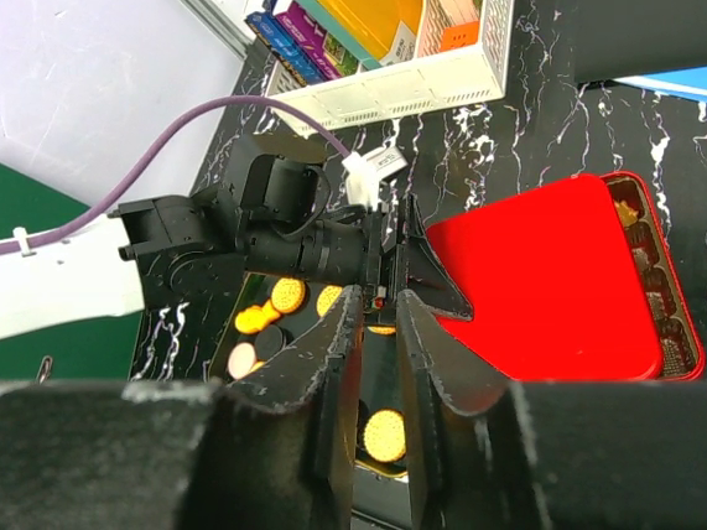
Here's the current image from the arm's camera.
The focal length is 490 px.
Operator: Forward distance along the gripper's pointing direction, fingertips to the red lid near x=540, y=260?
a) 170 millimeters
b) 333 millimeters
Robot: a)
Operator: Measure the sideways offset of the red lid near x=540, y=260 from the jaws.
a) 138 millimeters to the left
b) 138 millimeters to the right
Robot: b)
